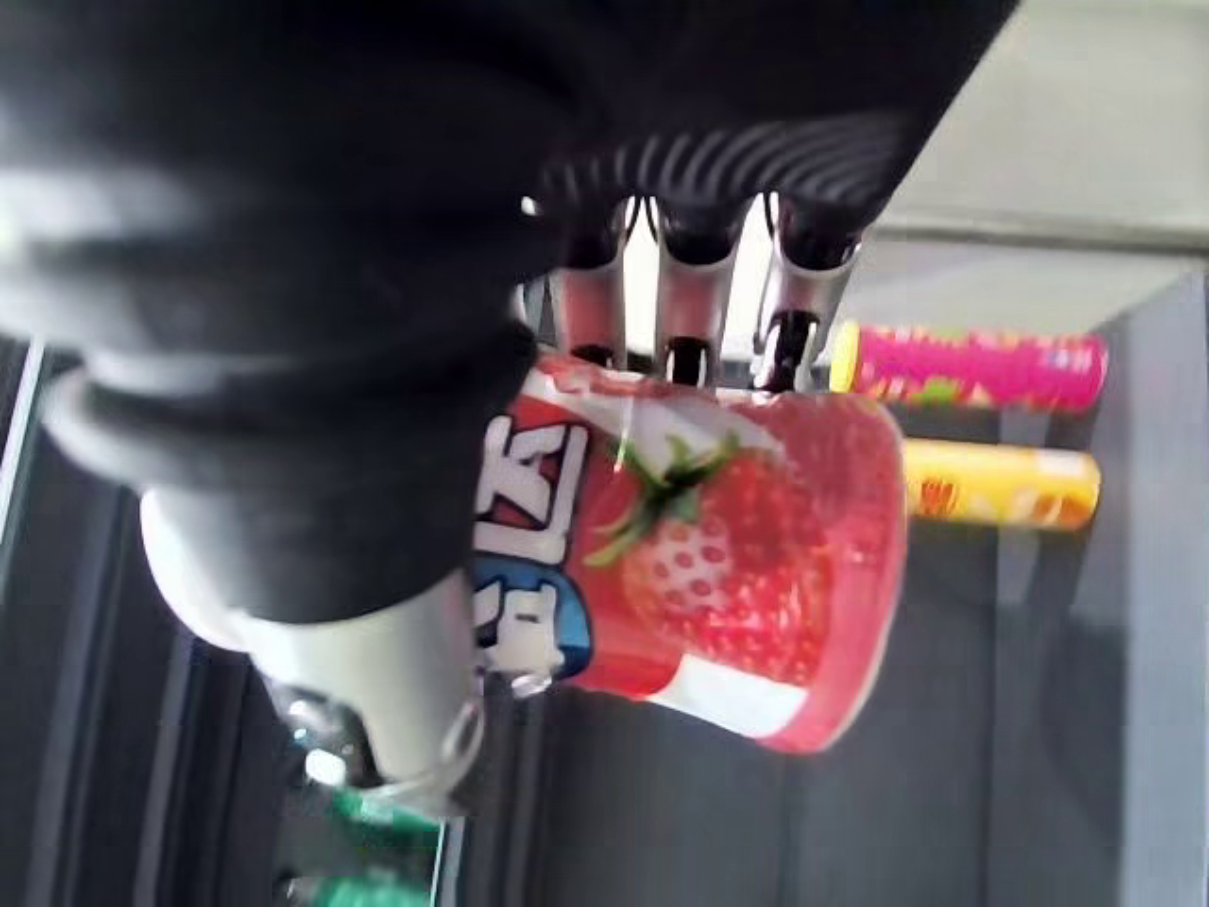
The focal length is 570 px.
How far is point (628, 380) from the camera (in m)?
0.10
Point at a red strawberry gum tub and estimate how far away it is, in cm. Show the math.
Pixel: (690, 548)
Endpoints: (665, 704), (709, 394)
Span in pixels = sqrt((709 - 665)^2 + (704 - 394)^2) = 313 px
True span: about 5.6 cm
Depth = focal length * true span / span in pixels = 570 * 5.6 / 313 = 10.2 cm
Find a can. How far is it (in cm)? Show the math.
Pixel: (917, 367)
Endpoints: (834, 360), (1104, 375)
Span in pixels = sqrt((1104 - 834)^2 + (375 - 360)^2) = 270 px
True span: about 23.5 cm
Depth = focal length * true span / span in pixels = 570 * 23.5 / 270 = 49.6 cm
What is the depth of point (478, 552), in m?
0.09
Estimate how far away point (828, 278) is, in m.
0.12
